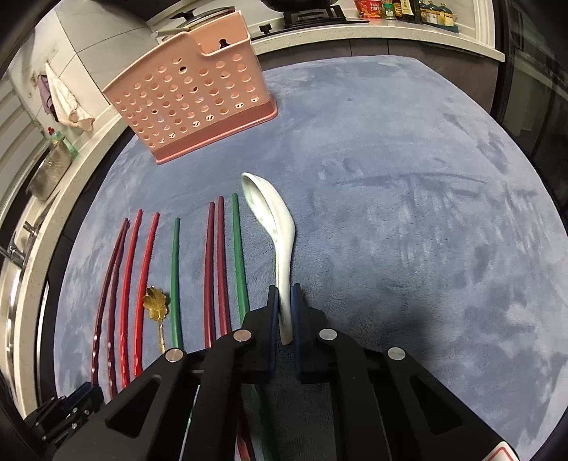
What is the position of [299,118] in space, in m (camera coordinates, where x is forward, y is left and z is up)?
(0.223, -0.016, 0.136)

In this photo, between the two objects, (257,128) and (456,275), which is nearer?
(456,275)

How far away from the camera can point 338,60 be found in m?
0.315

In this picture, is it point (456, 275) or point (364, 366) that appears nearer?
point (364, 366)

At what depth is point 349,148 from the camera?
0.179 m

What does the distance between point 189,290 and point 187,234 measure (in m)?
0.053

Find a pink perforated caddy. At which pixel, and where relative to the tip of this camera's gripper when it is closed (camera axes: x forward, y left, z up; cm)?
(199, 103), offset (7.2, 9.9, 19.0)

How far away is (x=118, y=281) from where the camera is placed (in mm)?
181

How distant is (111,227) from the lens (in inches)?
9.22

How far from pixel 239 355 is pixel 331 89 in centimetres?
31.2

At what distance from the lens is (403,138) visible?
0.170 meters

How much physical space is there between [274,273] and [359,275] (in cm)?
5.3

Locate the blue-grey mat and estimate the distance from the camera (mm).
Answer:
[408, 230], 128 mm

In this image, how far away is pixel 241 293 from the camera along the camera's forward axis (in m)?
0.137

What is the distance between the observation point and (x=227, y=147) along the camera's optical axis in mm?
232

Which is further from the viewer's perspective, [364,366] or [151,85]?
[151,85]

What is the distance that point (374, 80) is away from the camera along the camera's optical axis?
0.792 feet

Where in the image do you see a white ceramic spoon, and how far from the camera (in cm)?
(273,227), 15.3 cm

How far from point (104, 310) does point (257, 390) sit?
0.627 feet

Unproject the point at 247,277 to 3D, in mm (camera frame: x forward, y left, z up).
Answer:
(145, 25, -26)
